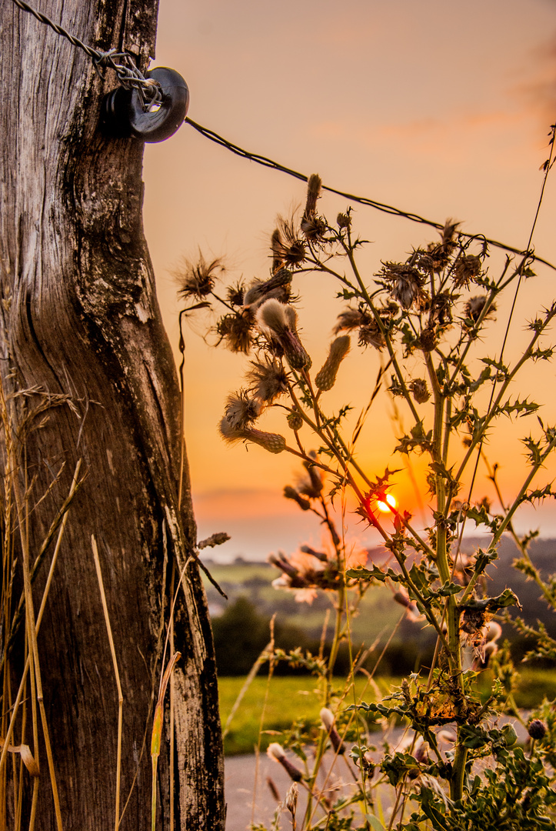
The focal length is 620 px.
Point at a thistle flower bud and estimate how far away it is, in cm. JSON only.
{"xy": [282, 331], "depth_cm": 20.5}
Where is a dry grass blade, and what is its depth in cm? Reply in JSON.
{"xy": [247, 685], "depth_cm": 30.3}
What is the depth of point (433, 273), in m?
0.208
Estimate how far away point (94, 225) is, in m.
0.235
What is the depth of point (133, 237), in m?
0.245
